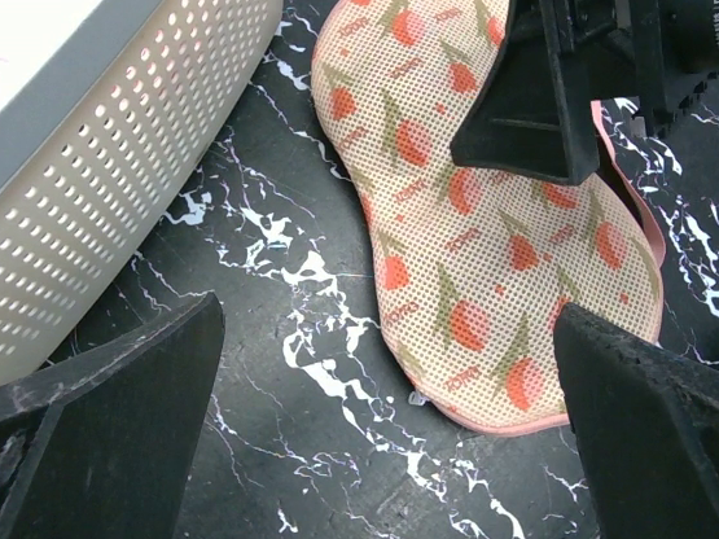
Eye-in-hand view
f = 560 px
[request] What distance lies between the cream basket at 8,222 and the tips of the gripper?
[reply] The gap is 0.152 m.
